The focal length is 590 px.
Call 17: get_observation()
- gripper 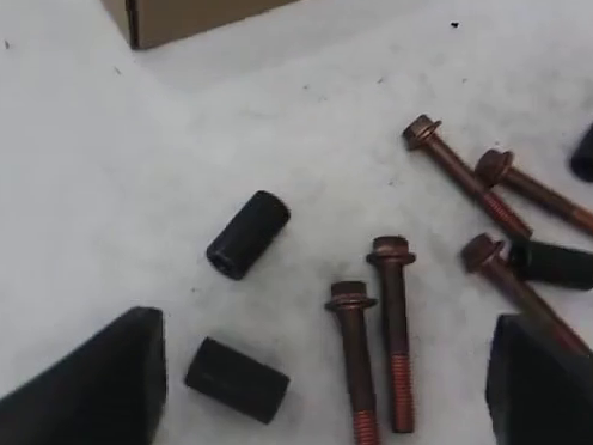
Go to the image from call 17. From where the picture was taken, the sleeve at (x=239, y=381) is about 21.0 centimetres away.
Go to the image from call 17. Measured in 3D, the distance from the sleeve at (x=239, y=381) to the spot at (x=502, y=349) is 11.9 centimetres.
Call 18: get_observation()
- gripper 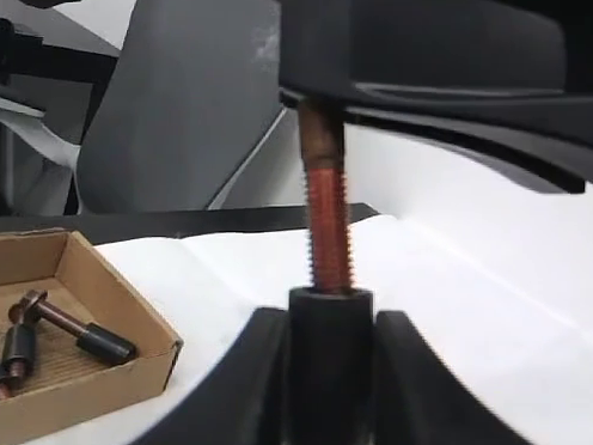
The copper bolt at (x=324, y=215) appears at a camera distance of 11.8 centimetres.
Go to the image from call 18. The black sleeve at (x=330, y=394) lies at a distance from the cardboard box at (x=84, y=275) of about 38.8 centimetres.
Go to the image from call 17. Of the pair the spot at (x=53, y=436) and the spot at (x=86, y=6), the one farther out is the spot at (x=86, y=6).
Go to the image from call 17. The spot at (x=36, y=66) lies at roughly 25.1 centimetres from the camera.
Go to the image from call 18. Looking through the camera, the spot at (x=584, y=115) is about 9.7 centimetres away.
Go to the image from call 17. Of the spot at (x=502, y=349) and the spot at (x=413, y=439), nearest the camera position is the spot at (x=502, y=349).
